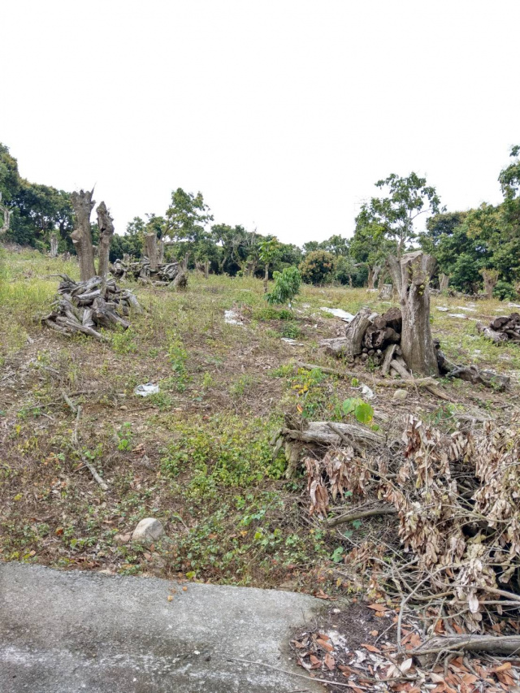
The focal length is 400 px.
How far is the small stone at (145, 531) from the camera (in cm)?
293.9
